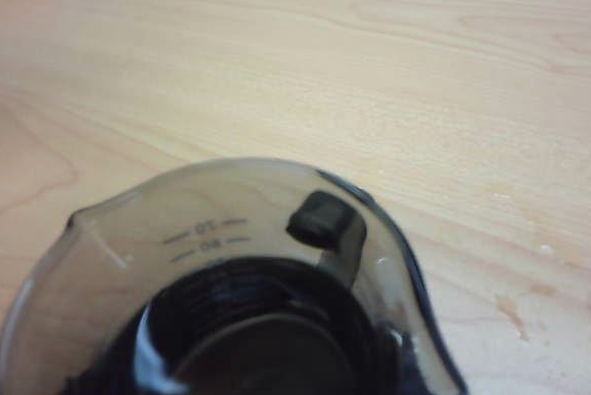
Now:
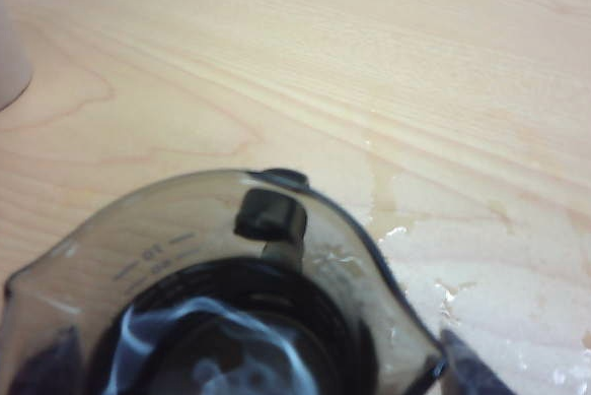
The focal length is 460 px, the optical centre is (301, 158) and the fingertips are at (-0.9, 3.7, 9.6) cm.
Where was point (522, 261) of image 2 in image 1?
[541, 376]
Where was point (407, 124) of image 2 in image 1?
[396, 203]
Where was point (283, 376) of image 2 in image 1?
out of view
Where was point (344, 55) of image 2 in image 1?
[326, 126]
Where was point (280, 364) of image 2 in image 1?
out of view
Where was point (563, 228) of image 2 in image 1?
[586, 331]
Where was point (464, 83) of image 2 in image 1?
[458, 154]
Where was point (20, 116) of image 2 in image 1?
out of view
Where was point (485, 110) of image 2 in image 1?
[483, 184]
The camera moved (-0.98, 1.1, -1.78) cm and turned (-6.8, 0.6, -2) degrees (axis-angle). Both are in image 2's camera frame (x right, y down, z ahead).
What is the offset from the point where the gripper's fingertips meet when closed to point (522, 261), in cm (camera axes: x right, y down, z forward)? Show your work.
Same point in image 1: (541, 376)
Lens distortion: small
Without the rotation = (541, 376) rotated by (6.8, -0.6, 2) degrees = (517, 319)
Parallax in y = 319 − 261 = 58 px
Pixels from centre = 319 − 158 = 161 px
Depth = (focal length × move down − pixels from centre × move ahead) ÷ parallax = (460 × 1.1 − 161 × (-1.78)) ÷ 58 = (506 − (-286.58)) ÷ 58 = 792.58 ÷ 58 = 13.7 cm
Right of the camera = (x − centre x) × depth ÷ focal length = (522 − 301) × 13.7 ÷ 460 = 6.6 cm
Down from the camera = (y − centre y) × depth ÷ focal length = (261 − 158) × 13.7 ÷ 460 = 3.1 cm
Offset = (right, down, depth) − fingertips = (6.6, 3.1, 13.7) − (-0.9, 3.7, 9.6) = (7.5, -0.6, 4.1) cm
Is that point where the fingertips would close? no
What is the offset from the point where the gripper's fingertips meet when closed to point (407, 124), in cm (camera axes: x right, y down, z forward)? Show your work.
Same point in image 1: (396, 203)
Lens distortion: small
Without the rotation = (396, 203) rotated by (6.8, -0.6, 2) degrees = (390, 151)
Parallax in y = 151 − 124 = 27 px
Pixels from centre = 151 − 158 = -7 px
Depth = (focal length × move down − pixels from centre × move ahead) ÷ parallax = (460 × 1.1 − (-7) × (-1.78)) ÷ 27 = (506 − 12.46) ÷ 27 = 493.54 ÷ 27 = 18.3 cm
Right of the camera = (x − centre x) × depth ÷ focal length = (407 − 301) × 18.3 ÷ 460 = 4.2 cm
Down from the camera = (y − centre y) × depth ÷ focal length = (124 − 158) × 18.3 ÷ 460 = -1.4 cm
Offset = (right, down, depth) − fingertips = (4.2, -1.4, 18.3) − (-0.9, 3.7, 9.6) = (5.1, -5.1, 8.7) cm
Is that point where the fingertips would close? no
